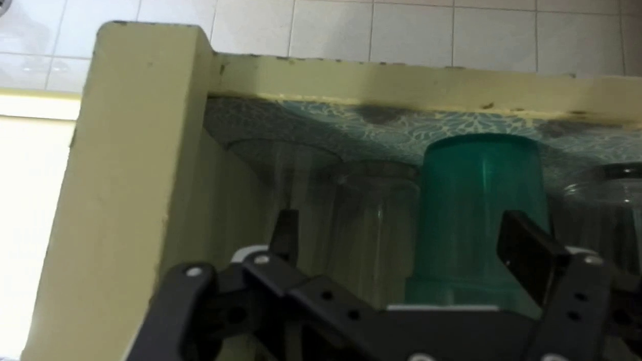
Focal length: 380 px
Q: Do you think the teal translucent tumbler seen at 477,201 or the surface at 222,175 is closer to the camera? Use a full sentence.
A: Comparing the teal translucent tumbler seen at 477,201 with the surface at 222,175, the nearer to the camera is the teal translucent tumbler seen at 477,201.
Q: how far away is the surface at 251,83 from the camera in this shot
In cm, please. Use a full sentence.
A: Relative to the camera, the surface at 251,83 sits at a depth of 18.2 centimetres.
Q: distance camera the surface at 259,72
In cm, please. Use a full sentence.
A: The camera sees the surface at 259,72 at a depth of 18.3 centimetres.
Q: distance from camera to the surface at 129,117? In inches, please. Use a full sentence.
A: Along the camera's viewing axis, the surface at 129,117 is 6.2 inches out.
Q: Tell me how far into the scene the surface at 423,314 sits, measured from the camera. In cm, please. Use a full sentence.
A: The distance between the lens and the surface at 423,314 is 9.3 centimetres.
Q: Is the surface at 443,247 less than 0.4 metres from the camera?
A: Yes.
